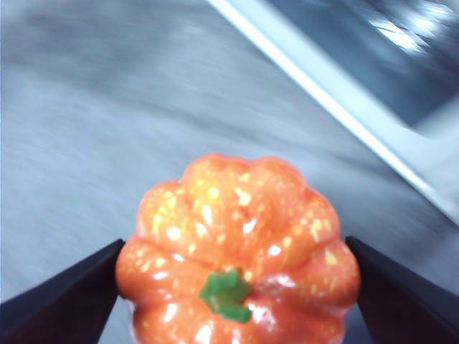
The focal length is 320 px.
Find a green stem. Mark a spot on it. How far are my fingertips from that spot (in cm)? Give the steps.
Where the fingertips would meet: at (237, 248), depth ≈ 12.3 cm
Green stem: at (226, 294), depth ≈ 9.1 cm
Forward = object depth - fingertip depth = 9.1 - 12.3 = -3.2 cm
Right of the fingertips ≈ -0.3 cm
Down from the fingertips ≈ 0.5 cm
Straight-line distance = √(forward² + right² + down²) = √((-3.2)² + (-0.3)² + 0.5²) = 3.3 cm
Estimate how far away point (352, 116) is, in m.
0.271
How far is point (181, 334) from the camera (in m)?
0.088
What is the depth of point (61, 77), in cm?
31.9
